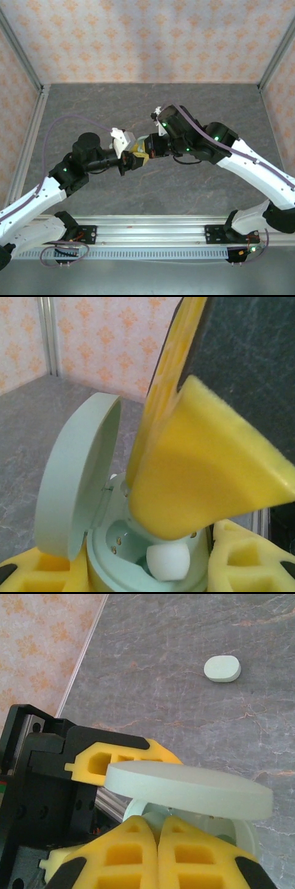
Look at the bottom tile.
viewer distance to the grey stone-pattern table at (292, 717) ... 34 centimetres
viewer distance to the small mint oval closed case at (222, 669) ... 39 centimetres
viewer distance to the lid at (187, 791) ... 7 centimetres
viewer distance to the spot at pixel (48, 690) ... 68 centimetres
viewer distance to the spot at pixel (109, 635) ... 59 centimetres
